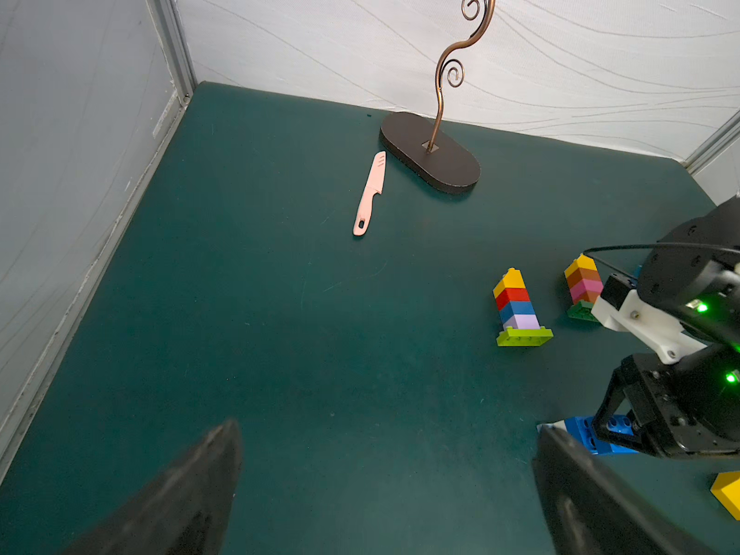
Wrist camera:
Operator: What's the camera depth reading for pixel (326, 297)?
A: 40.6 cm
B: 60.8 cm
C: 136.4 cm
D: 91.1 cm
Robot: A
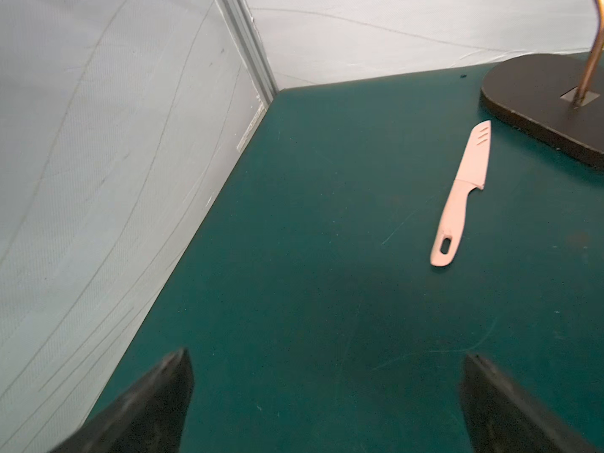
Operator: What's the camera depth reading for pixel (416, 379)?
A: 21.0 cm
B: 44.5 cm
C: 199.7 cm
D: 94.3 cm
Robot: A
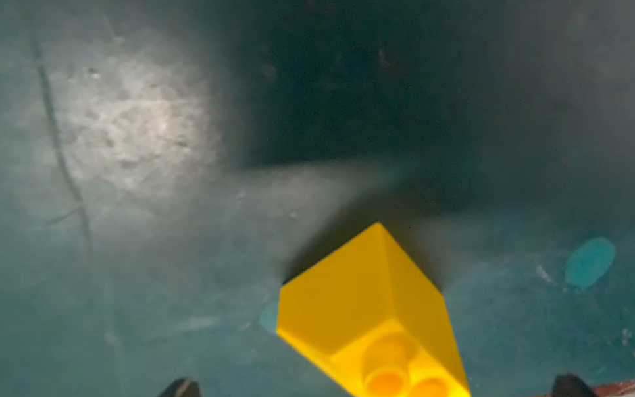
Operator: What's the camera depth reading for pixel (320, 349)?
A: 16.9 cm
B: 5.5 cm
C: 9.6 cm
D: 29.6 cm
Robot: C
